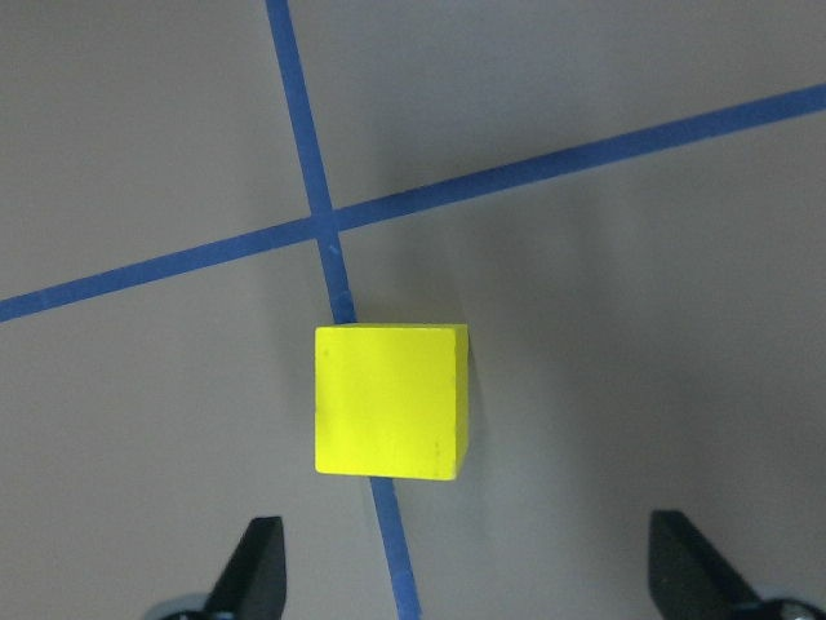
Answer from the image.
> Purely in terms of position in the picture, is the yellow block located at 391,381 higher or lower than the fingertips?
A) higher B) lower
A
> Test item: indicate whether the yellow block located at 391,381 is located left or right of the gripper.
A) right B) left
B
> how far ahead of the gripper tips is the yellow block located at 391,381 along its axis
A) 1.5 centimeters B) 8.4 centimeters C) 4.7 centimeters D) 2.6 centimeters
C
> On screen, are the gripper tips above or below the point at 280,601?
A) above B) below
A
